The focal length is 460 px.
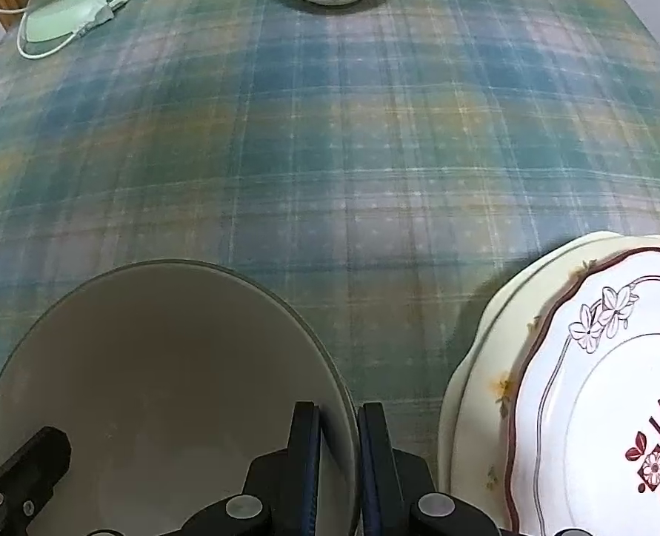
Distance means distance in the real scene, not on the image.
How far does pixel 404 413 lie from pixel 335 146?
15.7cm

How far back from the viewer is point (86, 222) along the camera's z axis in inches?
10.04

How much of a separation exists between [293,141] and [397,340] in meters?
0.136

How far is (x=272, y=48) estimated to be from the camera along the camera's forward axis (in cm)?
31.4

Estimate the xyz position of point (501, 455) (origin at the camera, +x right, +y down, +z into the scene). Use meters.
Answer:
(0.060, 0.065, 0.142)

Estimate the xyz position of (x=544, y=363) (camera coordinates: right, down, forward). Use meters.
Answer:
(0.078, 0.034, 0.151)

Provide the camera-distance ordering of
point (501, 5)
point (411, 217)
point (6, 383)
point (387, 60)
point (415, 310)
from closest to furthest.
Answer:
point (6, 383)
point (415, 310)
point (411, 217)
point (387, 60)
point (501, 5)

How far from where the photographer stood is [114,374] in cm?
14.8

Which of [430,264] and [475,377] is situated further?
[430,264]

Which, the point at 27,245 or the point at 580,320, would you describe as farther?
the point at 27,245

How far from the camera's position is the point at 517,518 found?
0.422 feet

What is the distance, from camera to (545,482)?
0.445 feet

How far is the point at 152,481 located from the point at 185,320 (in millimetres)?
66

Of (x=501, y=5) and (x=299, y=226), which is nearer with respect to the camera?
(x=299, y=226)

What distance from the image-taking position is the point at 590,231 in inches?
9.08

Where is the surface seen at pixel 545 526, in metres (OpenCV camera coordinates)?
(0.076, 0.089, 0.128)

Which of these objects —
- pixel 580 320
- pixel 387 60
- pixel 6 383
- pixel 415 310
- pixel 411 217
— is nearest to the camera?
pixel 6 383

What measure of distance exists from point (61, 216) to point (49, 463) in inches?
7.32

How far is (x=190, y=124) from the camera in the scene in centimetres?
28.3

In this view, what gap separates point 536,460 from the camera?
5.41 inches

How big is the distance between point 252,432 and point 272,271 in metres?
0.100

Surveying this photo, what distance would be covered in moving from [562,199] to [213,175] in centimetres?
20.5

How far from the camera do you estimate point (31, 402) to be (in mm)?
129
